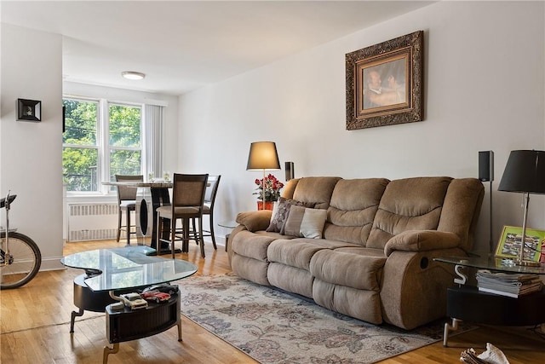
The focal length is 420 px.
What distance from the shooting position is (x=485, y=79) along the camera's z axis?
3244mm

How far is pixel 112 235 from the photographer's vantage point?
22.9 feet

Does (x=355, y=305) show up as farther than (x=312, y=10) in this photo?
No

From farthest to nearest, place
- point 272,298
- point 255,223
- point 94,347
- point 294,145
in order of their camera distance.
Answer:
point 294,145, point 255,223, point 272,298, point 94,347

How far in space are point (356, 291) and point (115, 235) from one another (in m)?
5.20

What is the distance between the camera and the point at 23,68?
4426mm

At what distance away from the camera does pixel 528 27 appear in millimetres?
2988

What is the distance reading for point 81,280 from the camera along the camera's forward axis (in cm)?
276

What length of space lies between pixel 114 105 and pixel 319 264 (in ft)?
18.0

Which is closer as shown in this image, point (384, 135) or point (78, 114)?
point (384, 135)

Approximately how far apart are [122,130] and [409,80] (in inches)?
206

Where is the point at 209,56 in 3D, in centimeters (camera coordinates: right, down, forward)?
(-79, -157, 529)

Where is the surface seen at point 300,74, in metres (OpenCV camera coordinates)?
(0.33, -1.29, 5.07)

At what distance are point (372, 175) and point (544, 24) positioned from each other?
72.0 inches

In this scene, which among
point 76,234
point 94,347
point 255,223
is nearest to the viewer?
point 94,347

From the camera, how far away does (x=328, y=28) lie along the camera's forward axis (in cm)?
425

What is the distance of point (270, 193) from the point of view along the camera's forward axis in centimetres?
499

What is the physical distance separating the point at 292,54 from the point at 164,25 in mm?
1629

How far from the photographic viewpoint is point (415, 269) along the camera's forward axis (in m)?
2.70

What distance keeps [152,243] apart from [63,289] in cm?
188

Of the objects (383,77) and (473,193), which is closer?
(473,193)

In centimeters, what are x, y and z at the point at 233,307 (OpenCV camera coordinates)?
(-31, 99, 332)

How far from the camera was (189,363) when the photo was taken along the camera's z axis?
2.32 meters
